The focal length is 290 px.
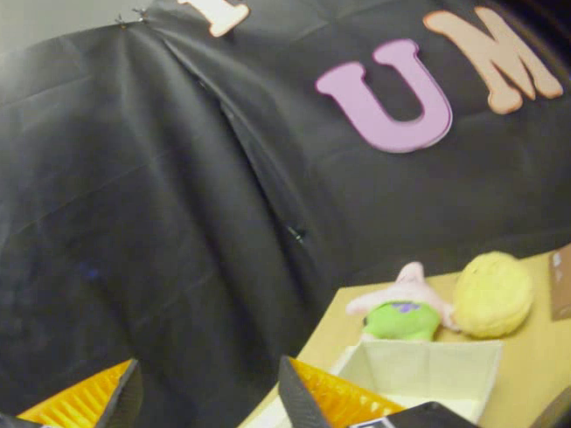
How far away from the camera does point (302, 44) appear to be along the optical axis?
670mm

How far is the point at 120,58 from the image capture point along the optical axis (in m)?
0.751

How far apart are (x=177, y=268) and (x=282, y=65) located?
2.373 ft

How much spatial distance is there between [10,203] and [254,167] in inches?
27.53

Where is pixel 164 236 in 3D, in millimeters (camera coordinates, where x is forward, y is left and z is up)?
(686, 307, -62)

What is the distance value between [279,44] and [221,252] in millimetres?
725

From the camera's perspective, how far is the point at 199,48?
0.808 meters

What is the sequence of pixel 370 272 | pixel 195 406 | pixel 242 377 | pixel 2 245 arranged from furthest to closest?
pixel 370 272
pixel 242 377
pixel 195 406
pixel 2 245

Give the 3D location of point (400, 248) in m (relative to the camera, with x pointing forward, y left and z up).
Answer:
(0.784, -0.340, -0.100)

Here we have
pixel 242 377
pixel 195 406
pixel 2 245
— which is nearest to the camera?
pixel 2 245

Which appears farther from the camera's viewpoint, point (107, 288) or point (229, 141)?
point (229, 141)

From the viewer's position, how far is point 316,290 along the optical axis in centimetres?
92.1

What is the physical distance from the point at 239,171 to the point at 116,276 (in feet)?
1.546

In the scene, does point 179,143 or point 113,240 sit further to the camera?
point 179,143

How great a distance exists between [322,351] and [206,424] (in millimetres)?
438

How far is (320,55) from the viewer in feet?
2.191

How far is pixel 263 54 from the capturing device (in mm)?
741

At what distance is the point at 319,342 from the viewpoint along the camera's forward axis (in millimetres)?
621

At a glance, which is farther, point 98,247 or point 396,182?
point 396,182

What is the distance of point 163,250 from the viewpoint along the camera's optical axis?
26.51 inches

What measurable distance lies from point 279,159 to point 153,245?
17.69 inches

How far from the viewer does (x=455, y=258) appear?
27.78 inches

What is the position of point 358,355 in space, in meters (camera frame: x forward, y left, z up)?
(0.360, -0.118, -0.223)
